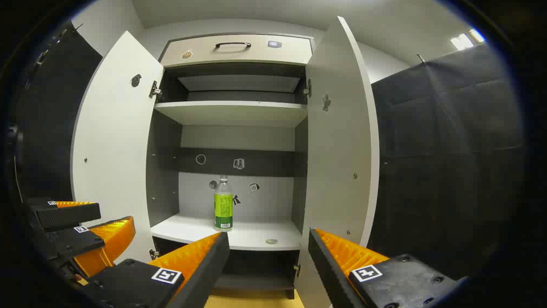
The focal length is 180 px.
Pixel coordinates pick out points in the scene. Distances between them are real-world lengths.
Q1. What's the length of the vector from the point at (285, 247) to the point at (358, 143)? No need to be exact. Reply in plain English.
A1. The straight-line distance between the point at (285, 247) and the point at (358, 143) is 39 cm.

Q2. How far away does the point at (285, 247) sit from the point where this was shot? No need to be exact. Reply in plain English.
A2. The point at (285, 247) lies at roughly 44 cm from the camera.

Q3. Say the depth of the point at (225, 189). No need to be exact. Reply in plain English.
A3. The point at (225, 189) lies at roughly 53 cm from the camera.

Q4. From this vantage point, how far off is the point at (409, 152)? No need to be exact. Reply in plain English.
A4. In camera coordinates, the point at (409, 152) has a depth of 82 cm.

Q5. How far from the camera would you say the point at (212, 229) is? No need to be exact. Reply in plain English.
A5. The distance between the lens and the point at (212, 229) is 51 cm.

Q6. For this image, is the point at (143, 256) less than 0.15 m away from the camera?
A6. no

